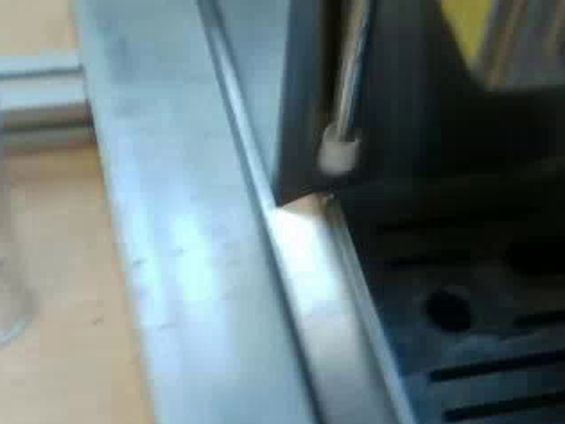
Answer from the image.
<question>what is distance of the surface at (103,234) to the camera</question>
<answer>The depth is 45.0 cm.</answer>
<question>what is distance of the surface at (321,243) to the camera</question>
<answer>The depth is 38.9 cm.</answer>
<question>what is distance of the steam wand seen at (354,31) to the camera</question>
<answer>The depth is 33.0 cm.</answer>
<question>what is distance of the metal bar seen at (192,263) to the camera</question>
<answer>The depth is 38.4 cm.</answer>
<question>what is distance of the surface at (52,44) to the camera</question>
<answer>The depth is 51.2 cm.</answer>
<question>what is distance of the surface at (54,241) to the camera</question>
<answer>The depth is 44.6 cm.</answer>
